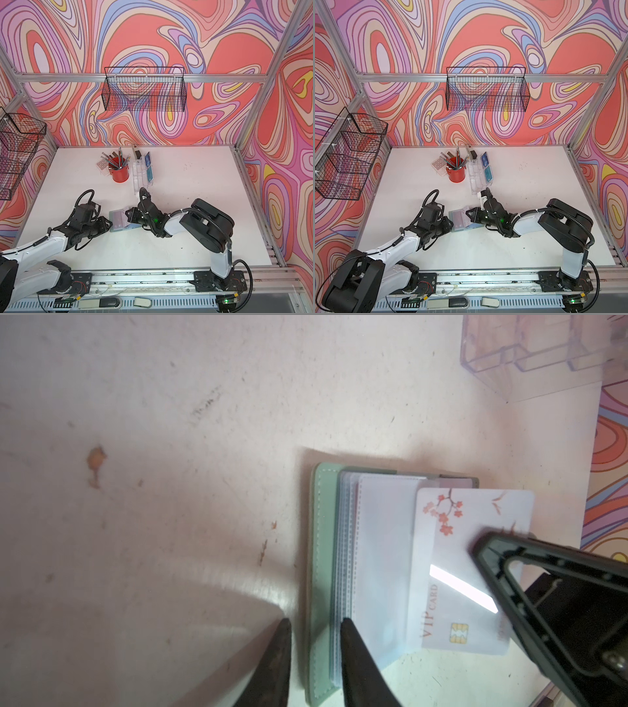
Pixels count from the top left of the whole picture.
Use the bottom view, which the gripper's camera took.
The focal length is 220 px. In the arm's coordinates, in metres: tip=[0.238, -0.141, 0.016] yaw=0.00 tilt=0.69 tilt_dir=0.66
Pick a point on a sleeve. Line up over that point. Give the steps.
Sleeve: at (384, 552)
Going straight down, the gripper lands at: (309, 630)
Error right in the image ~ 0.036 m
Error up in the image ~ 0.030 m
Image right, in the arm's axes = (cos(yaw), sin(yaw)) = (cos(0.00), sin(0.00)) = (1.000, 0.000)
Image up, in the arm's axes = (-sin(yaw), cos(yaw)) = (0.000, 1.000)
Move = error right * image right + error up * image up = 0.036 * (1.000, 0.000) + 0.030 * (0.000, 1.000) = (0.036, 0.030) m
Goal = tip + move = (0.238, -0.141) + (0.036, 0.030) = (0.274, -0.111) m
Distance to move = sqrt(0.036**2 + 0.030**2) = 0.047 m
Lined up already (within 0.02 m)? 0.047 >= 0.02, so no
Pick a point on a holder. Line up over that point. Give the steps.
Holder: at (322, 536)
Going straight down, the gripper lands at: (309, 630)
Error right in the image ~ 0.005 m
Error up in the image ~ 0.040 m
Image right, in the arm's axes = (cos(yaw), sin(yaw)) = (cos(0.00), sin(0.00)) = (1.000, 0.000)
Image up, in the arm's axes = (-sin(yaw), cos(yaw)) = (0.000, 1.000)
Move = error right * image right + error up * image up = 0.005 * (1.000, 0.000) + 0.040 * (0.000, 1.000) = (0.005, 0.040) m
Goal = tip + move = (0.238, -0.141) + (0.005, 0.040) = (0.243, -0.101) m
Distance to move = sqrt(0.005**2 + 0.040**2) = 0.040 m
Lined up already (within 0.02 m)? 0.040 >= 0.02, so no
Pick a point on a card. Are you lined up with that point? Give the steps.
Card: at (455, 559)
Going straight down, the gripper lands at: (309, 630)
Error right in the image ~ 0.073 m
Error up in the image ~ 0.025 m
Image right, in the arm's axes = (cos(yaw), sin(yaw)) = (cos(0.00), sin(0.00)) = (1.000, 0.000)
Image up, in the arm's axes = (-sin(yaw), cos(yaw)) = (0.000, 1.000)
Move = error right * image right + error up * image up = 0.073 * (1.000, 0.000) + 0.025 * (0.000, 1.000) = (0.073, 0.025) m
Goal = tip + move = (0.238, -0.141) + (0.073, 0.025) = (0.311, -0.116) m
Distance to move = sqrt(0.073**2 + 0.025**2) = 0.077 m
Lined up (within 0.02 m)? 0.077 >= 0.02, so no
